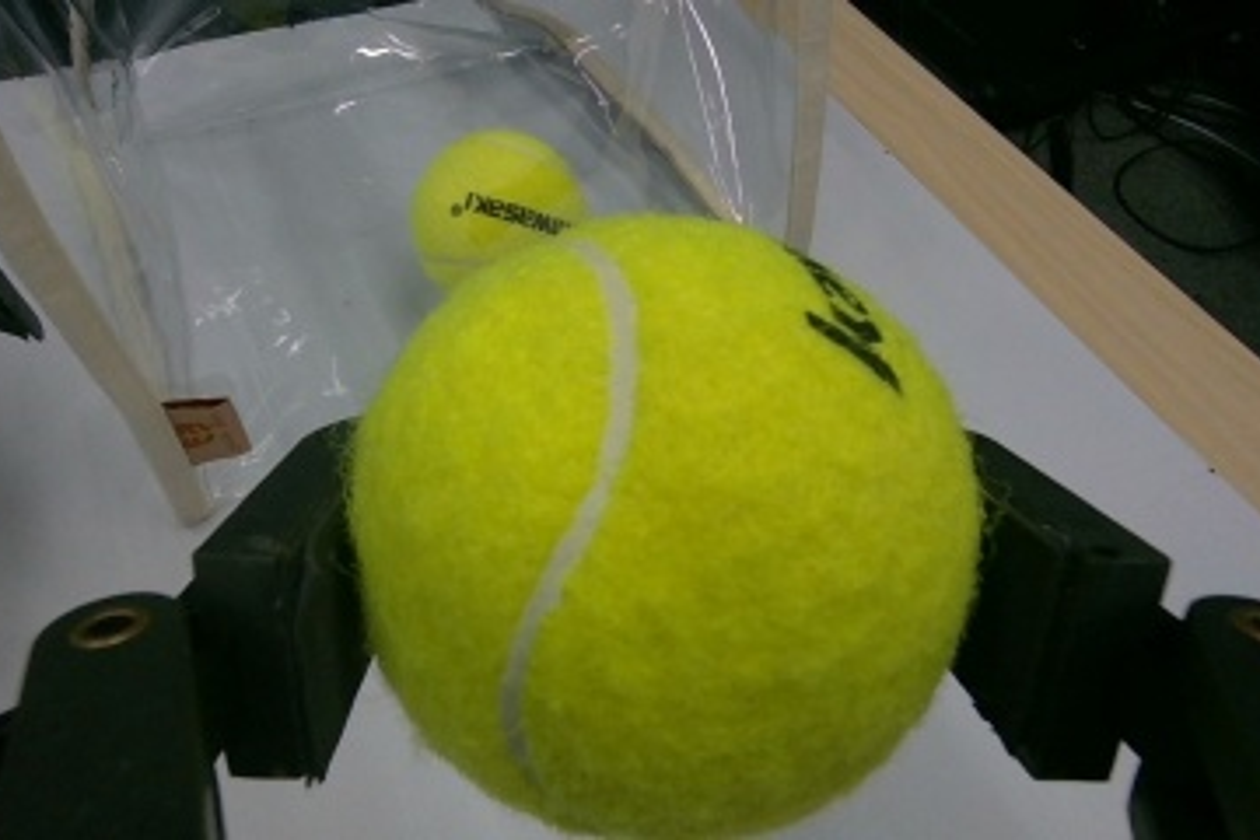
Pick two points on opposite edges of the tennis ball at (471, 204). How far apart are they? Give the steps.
True span: about 5.8 cm
Edge pixels: (414, 232), (562, 160)
Span in pixels = sqrt((562 - 414)^2 + (232 - 160)^2) = 165 px
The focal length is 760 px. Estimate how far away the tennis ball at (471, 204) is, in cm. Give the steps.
Depth = focal length * true span / span in pixels = 760 * 5.8 / 165 = 26.7 cm
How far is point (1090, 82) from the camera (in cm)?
138.5
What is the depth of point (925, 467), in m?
0.061
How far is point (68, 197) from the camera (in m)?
0.324
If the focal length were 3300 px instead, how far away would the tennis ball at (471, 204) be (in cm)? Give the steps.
Depth = focal length * true span / span in pixels = 3300 * 5.8 / 165 = 116.0 cm
